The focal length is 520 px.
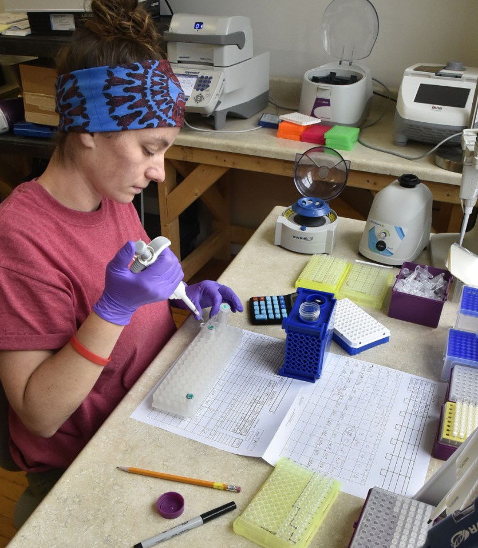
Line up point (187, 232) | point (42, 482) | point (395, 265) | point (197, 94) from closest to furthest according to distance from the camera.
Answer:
point (42, 482) < point (395, 265) < point (197, 94) < point (187, 232)

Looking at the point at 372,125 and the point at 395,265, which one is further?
the point at 372,125

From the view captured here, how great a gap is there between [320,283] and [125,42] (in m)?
0.66

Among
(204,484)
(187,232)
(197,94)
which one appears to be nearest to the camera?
(204,484)

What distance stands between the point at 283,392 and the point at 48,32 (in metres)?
1.99

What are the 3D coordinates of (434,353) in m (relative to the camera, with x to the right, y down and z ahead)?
(0.39, 0.16, 1.04)

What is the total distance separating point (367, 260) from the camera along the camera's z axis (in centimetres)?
135

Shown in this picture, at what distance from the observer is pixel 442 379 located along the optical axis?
97cm

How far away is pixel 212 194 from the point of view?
2791mm

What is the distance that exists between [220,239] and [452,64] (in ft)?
4.83

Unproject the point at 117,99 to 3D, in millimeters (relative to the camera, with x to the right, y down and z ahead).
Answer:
(-204, -293, 867)

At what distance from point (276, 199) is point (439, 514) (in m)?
2.41

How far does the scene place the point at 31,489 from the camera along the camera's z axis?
3.45 ft

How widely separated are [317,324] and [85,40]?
643mm

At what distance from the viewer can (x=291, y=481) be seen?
0.76m

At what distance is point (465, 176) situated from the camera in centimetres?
119

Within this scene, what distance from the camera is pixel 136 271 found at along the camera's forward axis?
84 centimetres

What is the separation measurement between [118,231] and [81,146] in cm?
22

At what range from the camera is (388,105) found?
243 cm

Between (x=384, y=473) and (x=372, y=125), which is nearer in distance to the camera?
(x=384, y=473)

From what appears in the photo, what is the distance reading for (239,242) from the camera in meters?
3.10

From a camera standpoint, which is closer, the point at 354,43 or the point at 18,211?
the point at 18,211

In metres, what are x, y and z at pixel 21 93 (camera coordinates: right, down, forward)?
(-1.15, -0.96, 2.73)
